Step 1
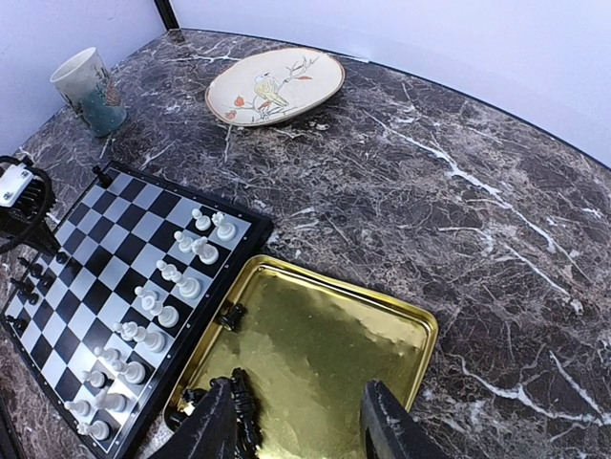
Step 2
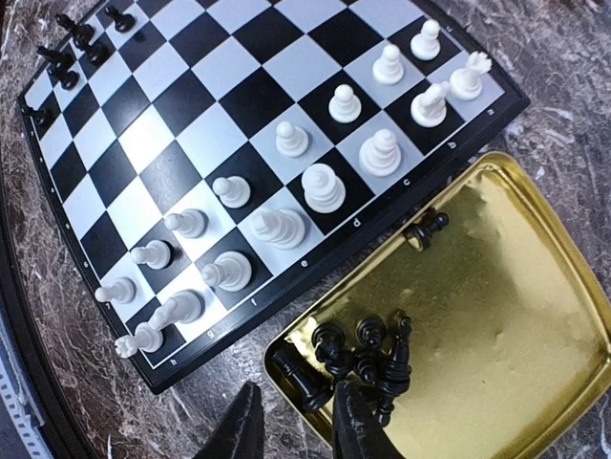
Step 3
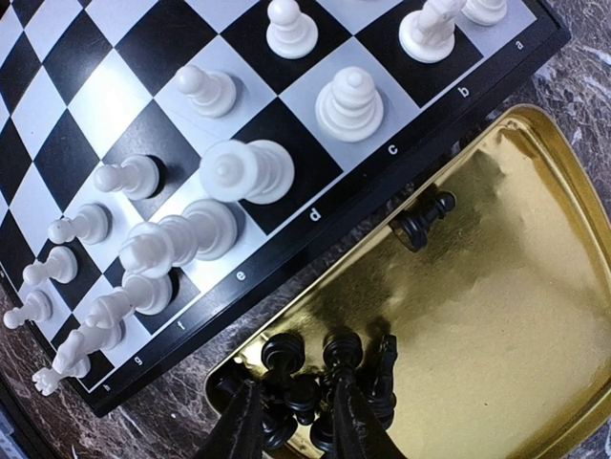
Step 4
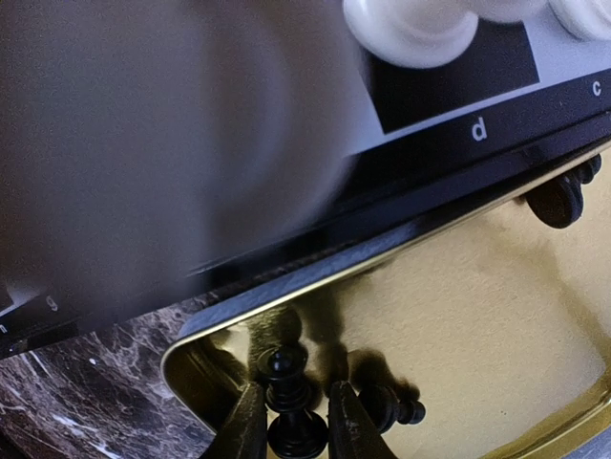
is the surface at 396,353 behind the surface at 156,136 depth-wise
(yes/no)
yes
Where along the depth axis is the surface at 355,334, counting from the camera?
0.082 meters
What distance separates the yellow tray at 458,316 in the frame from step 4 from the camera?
0.080 meters
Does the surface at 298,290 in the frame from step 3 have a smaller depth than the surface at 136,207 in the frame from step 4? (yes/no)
no
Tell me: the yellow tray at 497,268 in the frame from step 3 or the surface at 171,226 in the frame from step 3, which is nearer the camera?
the surface at 171,226 in the frame from step 3
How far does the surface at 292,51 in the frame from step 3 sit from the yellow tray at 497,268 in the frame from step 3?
0.107 meters
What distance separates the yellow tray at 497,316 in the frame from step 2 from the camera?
0.154 meters
